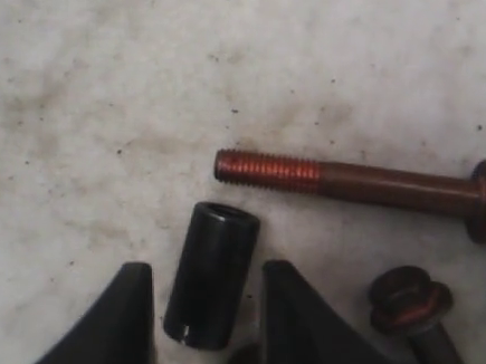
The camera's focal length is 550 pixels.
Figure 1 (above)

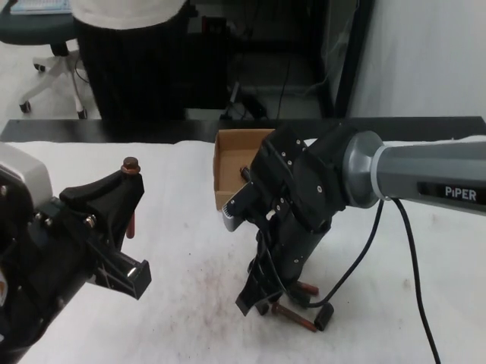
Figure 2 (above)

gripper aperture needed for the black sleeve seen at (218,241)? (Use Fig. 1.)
approx. 1.7 cm
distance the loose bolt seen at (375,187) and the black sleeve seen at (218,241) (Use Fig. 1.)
approx. 4.0 cm
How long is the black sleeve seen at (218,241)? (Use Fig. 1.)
approx. 3.6 cm
